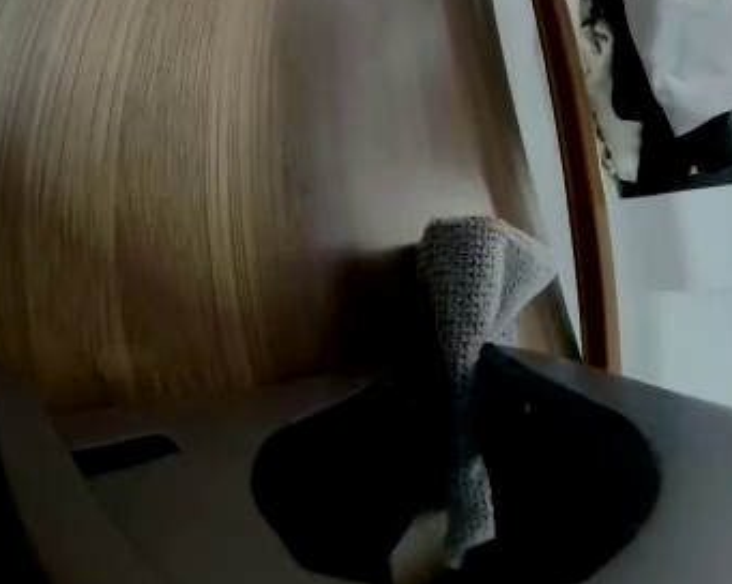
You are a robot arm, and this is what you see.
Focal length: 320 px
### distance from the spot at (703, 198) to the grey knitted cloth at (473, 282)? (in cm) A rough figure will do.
Around 27 centimeters

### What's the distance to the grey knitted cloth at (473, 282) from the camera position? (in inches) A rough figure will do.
Around 4 inches

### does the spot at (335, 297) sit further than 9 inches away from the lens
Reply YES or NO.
NO

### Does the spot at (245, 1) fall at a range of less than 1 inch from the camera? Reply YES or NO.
NO

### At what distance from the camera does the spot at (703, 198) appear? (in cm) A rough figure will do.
Around 17 centimeters

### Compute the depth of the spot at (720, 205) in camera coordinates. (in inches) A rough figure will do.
Around 6 inches

